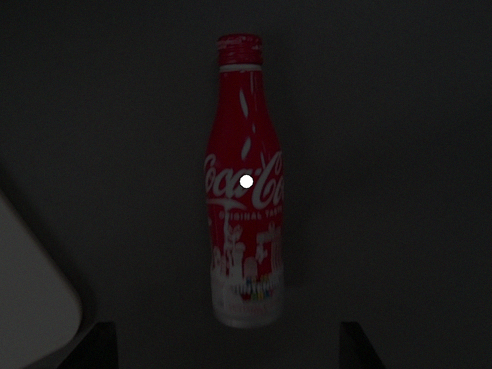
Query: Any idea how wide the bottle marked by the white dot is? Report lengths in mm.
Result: 50 mm.
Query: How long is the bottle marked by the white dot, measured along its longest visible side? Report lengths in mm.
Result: 184 mm.
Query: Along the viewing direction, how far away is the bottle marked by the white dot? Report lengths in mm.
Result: 227 mm.
